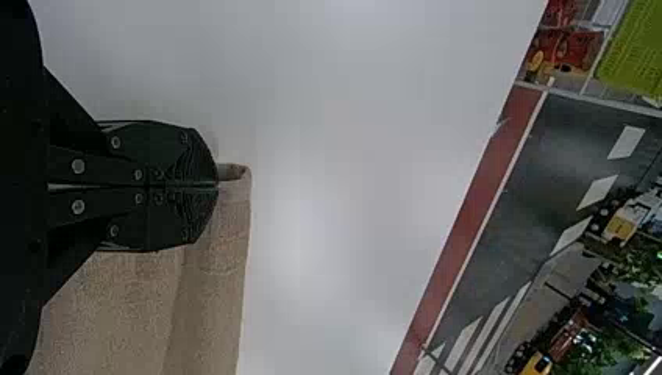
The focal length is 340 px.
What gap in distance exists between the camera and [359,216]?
0.387m

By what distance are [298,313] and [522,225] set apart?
402.8cm

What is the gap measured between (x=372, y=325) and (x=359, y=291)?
0.371 ft

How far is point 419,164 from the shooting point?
0.414 meters

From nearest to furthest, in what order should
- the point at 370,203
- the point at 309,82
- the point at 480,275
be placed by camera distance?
the point at 309,82 → the point at 370,203 → the point at 480,275

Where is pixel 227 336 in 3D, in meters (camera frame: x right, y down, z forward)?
(-0.090, 0.131, 0.291)

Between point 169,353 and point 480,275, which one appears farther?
point 480,275

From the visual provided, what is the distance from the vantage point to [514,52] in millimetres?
436

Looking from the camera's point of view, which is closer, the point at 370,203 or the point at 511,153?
the point at 370,203

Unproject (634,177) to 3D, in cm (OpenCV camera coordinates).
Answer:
(687.1, -19.7, 757.7)

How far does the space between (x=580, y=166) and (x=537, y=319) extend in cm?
451.0

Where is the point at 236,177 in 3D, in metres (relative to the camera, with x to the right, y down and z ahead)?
(-0.070, -0.006, 0.250)

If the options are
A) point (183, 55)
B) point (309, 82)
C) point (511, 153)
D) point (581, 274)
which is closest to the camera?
point (183, 55)

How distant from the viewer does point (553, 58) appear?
1.263 meters

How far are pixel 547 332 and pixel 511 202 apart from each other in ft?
23.370

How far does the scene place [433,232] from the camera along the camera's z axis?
524 millimetres

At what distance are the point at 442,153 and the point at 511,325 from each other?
665.2cm

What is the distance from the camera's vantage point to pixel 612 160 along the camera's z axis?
5.470 meters

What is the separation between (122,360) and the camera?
0.845 feet

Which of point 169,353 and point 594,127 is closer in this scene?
point 169,353

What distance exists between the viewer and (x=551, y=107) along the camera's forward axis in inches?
111.14

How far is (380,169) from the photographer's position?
1.218ft

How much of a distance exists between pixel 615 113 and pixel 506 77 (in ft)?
16.774
